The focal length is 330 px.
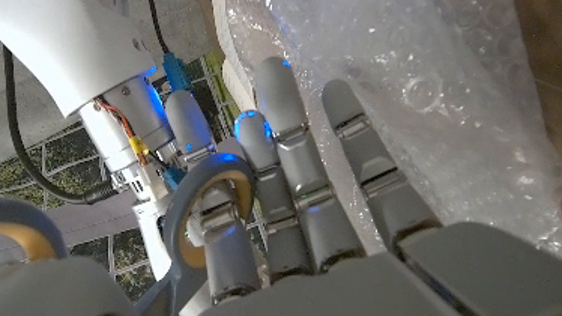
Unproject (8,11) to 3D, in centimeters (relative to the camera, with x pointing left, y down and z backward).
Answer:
(15.9, -7.9, -17.8)

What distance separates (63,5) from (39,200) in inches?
38.69

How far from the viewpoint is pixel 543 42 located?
6.45 inches

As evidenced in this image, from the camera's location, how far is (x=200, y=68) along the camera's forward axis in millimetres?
1147

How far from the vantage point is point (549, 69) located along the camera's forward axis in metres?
0.165

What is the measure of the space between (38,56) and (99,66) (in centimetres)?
3.8

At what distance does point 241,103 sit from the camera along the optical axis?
69.8cm

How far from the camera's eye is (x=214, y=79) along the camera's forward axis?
111.5cm

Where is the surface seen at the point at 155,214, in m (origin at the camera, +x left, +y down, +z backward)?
(0.090, 0.037, -0.224)

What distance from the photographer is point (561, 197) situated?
0.178 m

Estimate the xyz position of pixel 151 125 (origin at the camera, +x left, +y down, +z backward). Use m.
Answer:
(0.091, -0.021, -0.222)

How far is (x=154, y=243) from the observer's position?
0.752 ft

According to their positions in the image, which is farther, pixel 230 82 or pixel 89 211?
pixel 89 211

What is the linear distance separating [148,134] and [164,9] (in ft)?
3.108

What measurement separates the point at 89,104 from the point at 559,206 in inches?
10.29

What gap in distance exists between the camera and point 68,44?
0.189 meters

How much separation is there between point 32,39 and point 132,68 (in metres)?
0.059

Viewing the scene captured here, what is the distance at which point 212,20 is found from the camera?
934 mm

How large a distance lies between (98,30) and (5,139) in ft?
3.942
